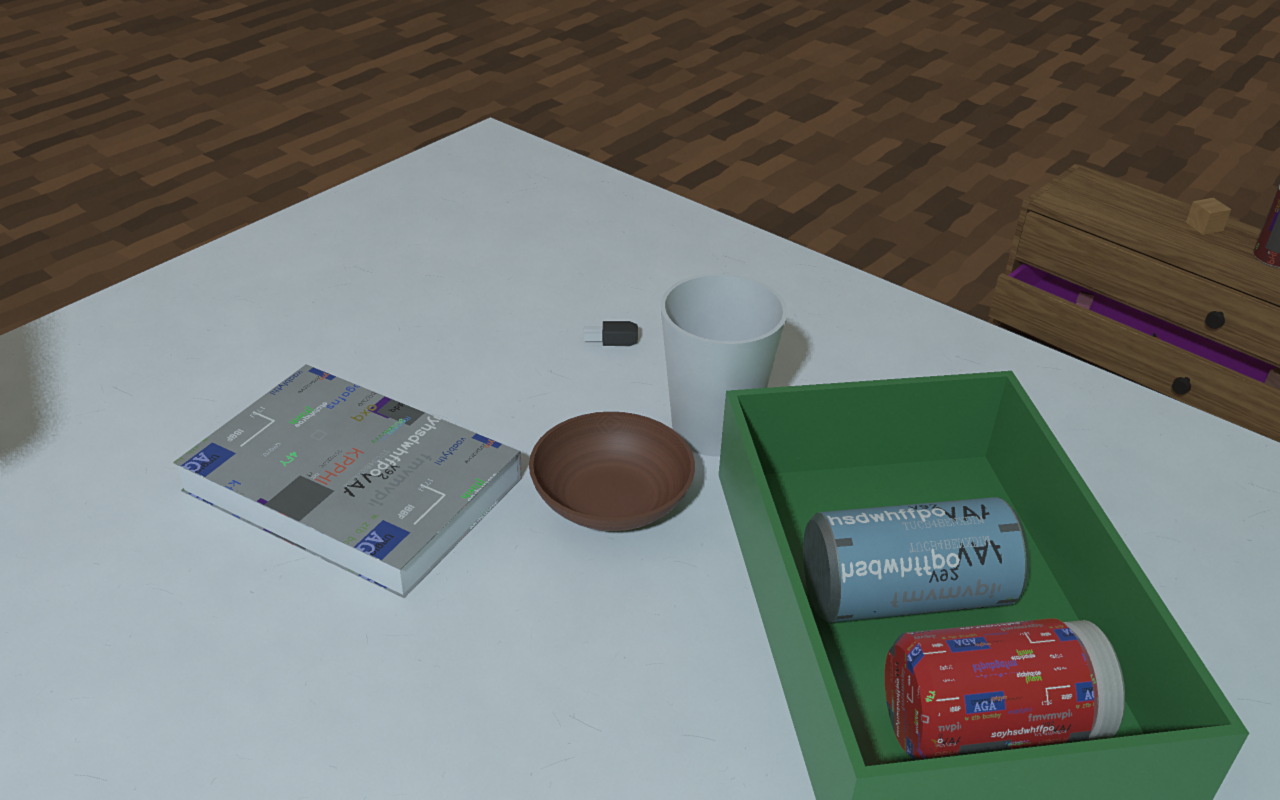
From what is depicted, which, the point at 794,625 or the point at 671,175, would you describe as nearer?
the point at 794,625

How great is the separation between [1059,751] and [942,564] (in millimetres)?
145

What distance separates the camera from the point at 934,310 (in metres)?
1.01

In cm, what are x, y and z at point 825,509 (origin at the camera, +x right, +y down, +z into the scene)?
(12.6, 7.4, 81.3)

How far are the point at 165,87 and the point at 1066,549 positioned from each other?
3.28m

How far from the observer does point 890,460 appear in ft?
2.79

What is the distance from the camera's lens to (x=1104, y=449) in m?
0.88

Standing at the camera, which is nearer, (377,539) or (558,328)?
(377,539)

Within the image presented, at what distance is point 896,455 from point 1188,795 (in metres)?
0.30

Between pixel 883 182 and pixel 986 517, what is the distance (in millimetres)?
2494

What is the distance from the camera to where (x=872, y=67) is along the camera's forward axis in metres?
3.68

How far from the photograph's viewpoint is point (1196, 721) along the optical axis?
2.046ft

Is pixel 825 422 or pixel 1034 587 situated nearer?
pixel 1034 587

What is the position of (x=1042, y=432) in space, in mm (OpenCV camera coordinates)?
(258, 21, 772)

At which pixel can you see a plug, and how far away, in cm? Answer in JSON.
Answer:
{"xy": [613, 333], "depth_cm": 95.2}

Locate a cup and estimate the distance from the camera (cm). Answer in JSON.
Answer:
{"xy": [713, 360], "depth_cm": 79.3}

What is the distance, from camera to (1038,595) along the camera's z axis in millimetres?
756

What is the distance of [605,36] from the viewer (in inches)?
150.45

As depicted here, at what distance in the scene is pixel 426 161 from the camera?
3.947 ft
